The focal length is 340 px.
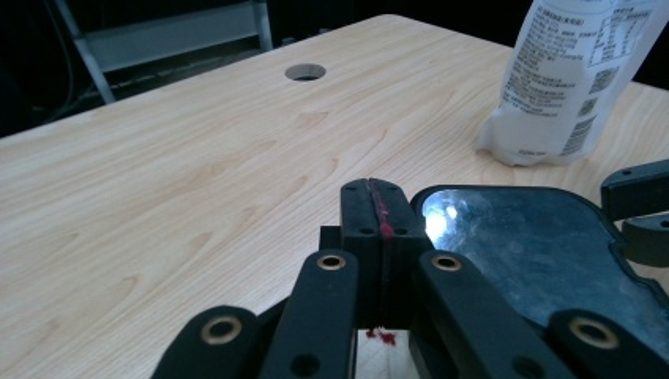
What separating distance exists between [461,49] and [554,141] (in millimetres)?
259

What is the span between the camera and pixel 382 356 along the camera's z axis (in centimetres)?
17.3

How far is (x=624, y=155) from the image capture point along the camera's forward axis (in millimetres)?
288

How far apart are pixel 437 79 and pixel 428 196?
1.038 feet

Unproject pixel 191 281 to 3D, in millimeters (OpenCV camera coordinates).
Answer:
(-86, 55, 206)

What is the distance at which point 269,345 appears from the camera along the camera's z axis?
62 mm

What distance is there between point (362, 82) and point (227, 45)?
4.546ft

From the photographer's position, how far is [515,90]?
9.47 inches

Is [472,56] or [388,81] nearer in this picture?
[388,81]

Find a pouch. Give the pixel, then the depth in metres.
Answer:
[568, 78], 0.217 metres

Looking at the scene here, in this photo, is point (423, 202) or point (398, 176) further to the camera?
point (398, 176)

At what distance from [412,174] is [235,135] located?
165 mm

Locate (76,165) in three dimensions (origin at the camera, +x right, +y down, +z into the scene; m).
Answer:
(-0.219, -0.021, 0.288)

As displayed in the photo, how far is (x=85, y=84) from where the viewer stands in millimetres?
1455

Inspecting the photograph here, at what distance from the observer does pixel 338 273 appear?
0.223ft

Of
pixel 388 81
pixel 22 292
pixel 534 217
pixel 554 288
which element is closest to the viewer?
pixel 554 288

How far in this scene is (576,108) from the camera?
23.3 cm

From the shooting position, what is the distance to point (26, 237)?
231 mm
